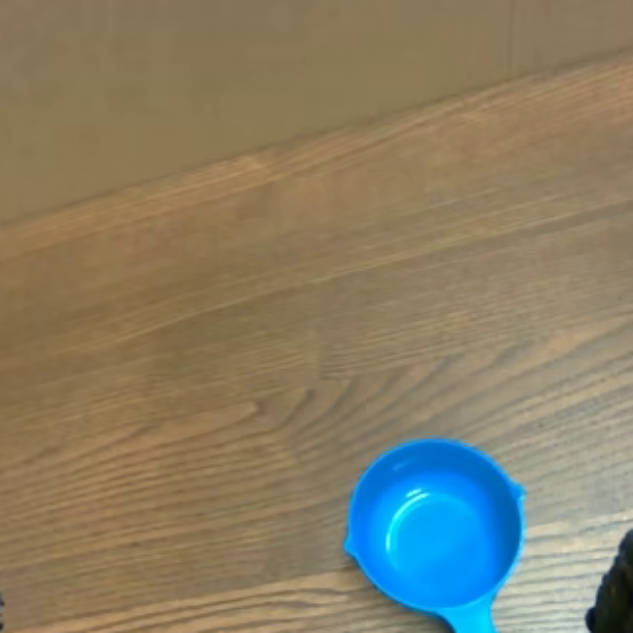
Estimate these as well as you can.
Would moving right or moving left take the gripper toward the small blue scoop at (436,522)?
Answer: right
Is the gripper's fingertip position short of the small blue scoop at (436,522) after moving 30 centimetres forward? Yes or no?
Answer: no
